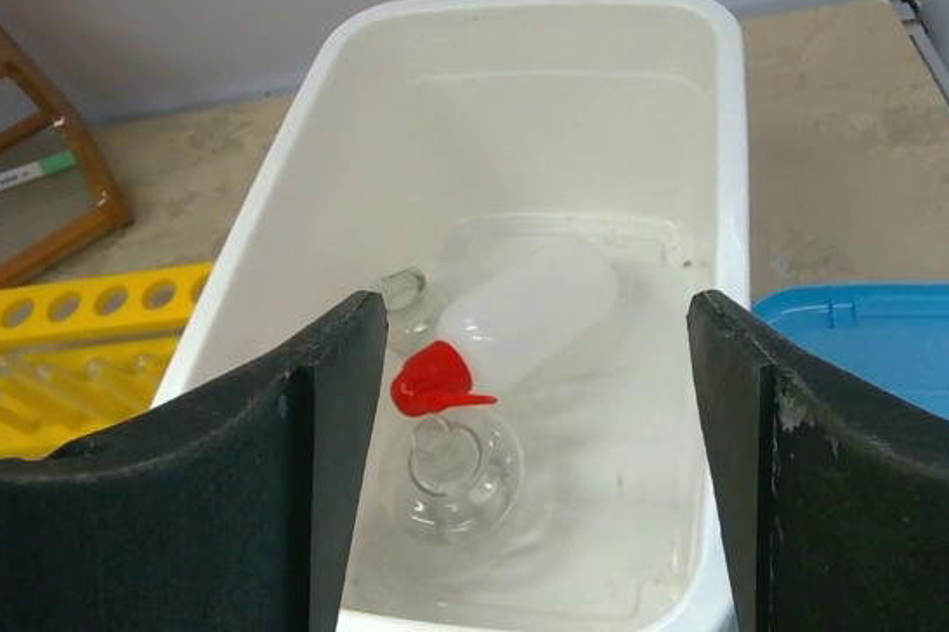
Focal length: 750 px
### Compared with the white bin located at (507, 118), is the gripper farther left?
Nope

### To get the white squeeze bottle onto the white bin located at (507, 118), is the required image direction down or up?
up

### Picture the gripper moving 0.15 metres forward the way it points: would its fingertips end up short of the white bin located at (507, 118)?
Yep

